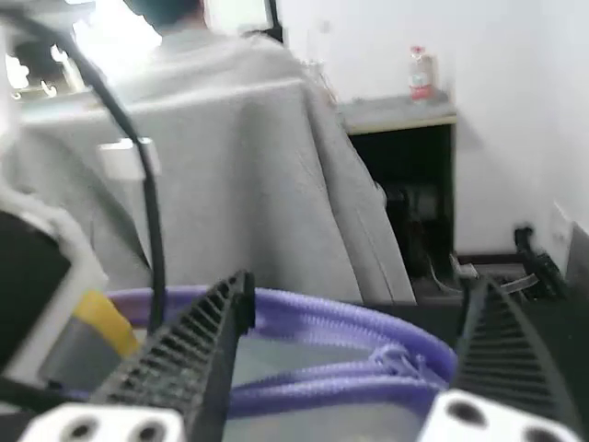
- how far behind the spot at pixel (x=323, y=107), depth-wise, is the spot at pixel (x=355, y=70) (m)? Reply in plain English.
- The spot at pixel (x=355, y=70) is farther from the camera than the spot at pixel (x=323, y=107) by 1.19 meters.
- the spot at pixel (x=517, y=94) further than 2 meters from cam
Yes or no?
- No.
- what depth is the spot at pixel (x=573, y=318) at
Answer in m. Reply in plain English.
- The z-distance from the camera to the spot at pixel (x=573, y=318) is 0.38 meters.
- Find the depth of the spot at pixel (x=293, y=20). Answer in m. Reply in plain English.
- The spot at pixel (x=293, y=20) sits 1.69 meters from the camera.
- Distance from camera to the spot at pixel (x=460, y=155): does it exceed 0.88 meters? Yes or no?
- Yes.
